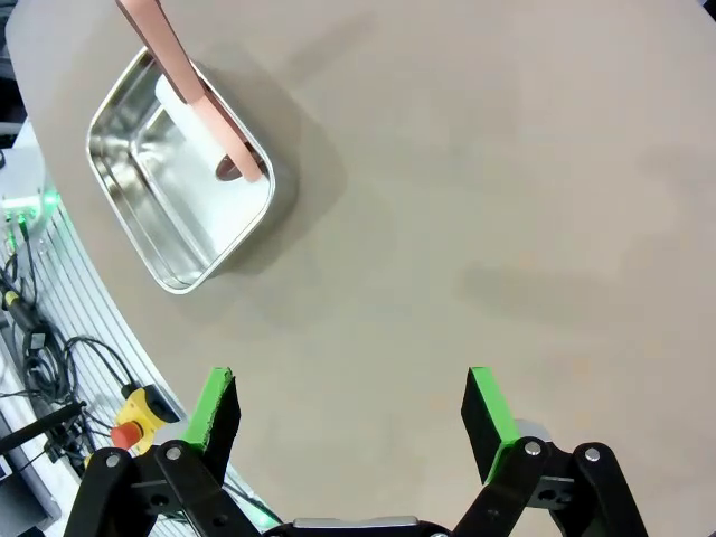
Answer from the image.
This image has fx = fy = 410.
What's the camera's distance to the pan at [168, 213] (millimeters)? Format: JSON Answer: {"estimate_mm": 325}
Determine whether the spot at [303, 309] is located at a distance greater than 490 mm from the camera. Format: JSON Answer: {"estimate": false}
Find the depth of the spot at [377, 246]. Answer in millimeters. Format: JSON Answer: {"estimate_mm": 286}
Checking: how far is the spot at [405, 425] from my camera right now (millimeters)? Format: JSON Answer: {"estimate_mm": 299}
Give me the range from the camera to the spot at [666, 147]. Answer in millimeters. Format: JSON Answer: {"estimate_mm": 218}
